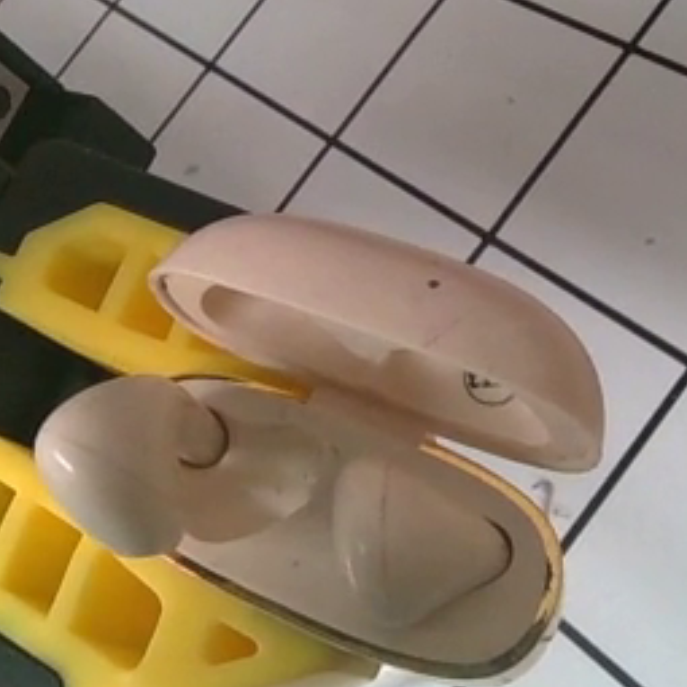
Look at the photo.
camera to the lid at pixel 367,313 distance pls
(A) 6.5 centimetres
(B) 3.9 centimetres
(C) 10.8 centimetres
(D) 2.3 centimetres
C
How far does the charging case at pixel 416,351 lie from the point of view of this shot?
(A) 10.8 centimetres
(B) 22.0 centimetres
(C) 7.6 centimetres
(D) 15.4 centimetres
A
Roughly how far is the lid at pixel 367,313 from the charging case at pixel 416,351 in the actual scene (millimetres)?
6 millimetres
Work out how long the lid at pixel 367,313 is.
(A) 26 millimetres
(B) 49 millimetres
B
